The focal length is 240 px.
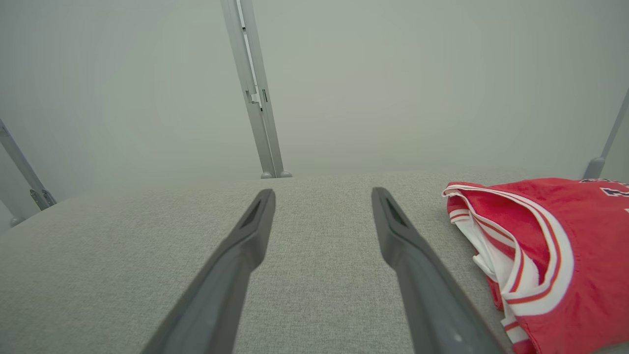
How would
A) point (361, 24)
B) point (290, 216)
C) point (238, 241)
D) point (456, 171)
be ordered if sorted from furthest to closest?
point (361, 24)
point (456, 171)
point (290, 216)
point (238, 241)

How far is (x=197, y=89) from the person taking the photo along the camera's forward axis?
2.370 ft

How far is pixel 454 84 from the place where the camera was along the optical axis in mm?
638

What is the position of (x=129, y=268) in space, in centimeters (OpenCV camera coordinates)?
(-23.1, 11.5, 29.5)

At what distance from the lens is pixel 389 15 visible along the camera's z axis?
0.584 m

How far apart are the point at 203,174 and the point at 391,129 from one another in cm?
65.5

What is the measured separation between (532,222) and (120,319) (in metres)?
0.417

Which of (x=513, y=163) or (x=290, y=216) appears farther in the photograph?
(x=513, y=163)

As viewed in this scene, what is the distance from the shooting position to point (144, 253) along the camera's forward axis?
0.316 m

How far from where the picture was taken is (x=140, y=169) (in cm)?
88.2

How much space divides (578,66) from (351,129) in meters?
0.601

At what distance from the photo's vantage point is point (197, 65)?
0.689 meters

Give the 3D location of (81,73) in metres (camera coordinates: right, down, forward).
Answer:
(-0.741, -0.325, 0.735)

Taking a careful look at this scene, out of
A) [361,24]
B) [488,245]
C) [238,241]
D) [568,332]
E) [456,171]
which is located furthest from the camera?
[361,24]

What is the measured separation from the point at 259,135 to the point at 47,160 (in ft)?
2.946

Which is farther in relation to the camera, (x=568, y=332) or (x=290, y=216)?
(x=290, y=216)

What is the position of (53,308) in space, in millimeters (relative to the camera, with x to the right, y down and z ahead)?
(-293, 149, 253)

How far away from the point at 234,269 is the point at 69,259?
1.364ft

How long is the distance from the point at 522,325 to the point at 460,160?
65.0cm

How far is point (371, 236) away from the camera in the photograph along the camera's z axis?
297 mm

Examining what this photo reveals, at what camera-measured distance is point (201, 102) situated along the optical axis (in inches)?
29.13

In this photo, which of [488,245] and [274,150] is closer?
[488,245]

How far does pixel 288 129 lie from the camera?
29.42 inches
